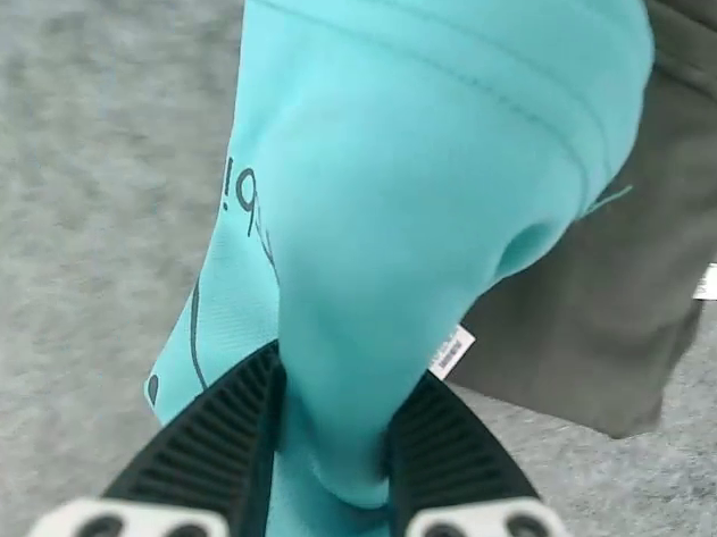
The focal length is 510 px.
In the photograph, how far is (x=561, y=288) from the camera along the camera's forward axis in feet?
0.682

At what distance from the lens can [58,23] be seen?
19.3 cm

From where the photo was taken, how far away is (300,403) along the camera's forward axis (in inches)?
4.57

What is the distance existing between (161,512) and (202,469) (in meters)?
0.013

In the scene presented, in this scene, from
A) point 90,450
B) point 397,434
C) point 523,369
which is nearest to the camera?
point 397,434

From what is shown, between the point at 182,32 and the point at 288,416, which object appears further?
the point at 182,32

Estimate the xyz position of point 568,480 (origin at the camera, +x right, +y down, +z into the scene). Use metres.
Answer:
(0.107, 0.108, 0.259)

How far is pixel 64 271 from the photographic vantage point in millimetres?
220

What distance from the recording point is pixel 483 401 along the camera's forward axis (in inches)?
9.62

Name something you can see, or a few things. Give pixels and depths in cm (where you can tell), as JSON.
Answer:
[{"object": "dark grey shirt", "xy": [607, 316], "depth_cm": 20.9}, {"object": "teal shirt", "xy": [425, 201]}]

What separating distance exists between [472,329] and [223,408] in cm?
13.4

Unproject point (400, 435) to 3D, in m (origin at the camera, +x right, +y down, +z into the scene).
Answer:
(0.008, 0.032, 0.098)

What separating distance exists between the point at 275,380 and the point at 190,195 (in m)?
0.124

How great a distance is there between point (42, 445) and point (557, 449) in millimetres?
248

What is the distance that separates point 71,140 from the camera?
205 mm

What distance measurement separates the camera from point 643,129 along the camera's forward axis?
0.187 m

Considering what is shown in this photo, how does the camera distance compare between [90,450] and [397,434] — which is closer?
[397,434]

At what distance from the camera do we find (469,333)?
8.38 inches
